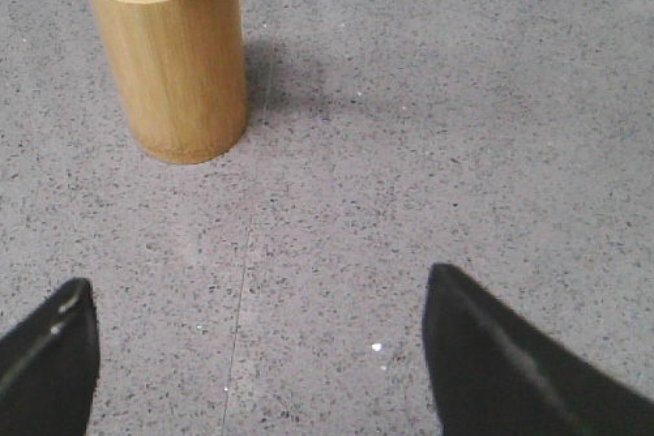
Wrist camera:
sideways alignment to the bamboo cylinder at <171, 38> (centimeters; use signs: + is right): -4.7
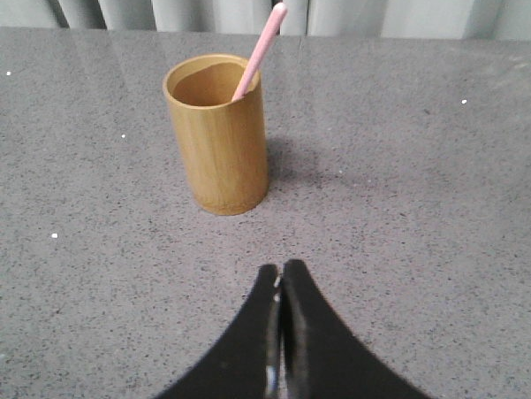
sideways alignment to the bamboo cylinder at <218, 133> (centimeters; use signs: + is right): -5.3
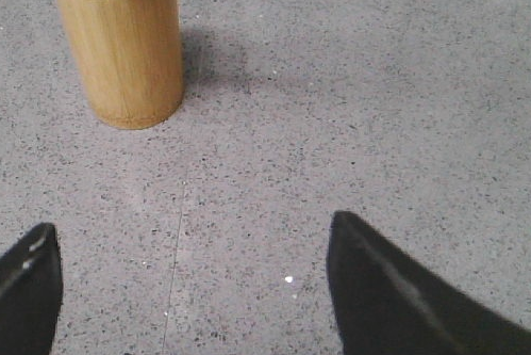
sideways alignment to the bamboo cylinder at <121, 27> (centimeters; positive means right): -4.7
